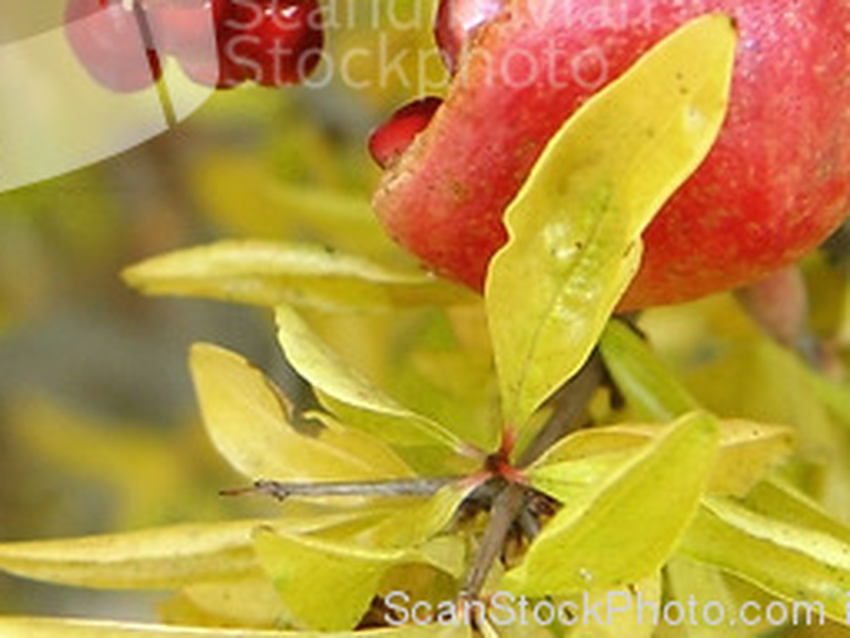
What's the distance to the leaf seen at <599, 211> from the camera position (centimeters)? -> It's 29.2 centimeters away.
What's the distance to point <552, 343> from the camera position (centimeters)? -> It's 29.9 centimeters away.
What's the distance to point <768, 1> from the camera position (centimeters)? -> It's 29.9 centimeters away.
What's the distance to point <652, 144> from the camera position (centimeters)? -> It's 28.7 centimeters away.
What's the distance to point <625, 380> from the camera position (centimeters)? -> It's 33.3 centimeters away.
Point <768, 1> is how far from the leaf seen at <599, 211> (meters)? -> Roughly 0.026 meters.
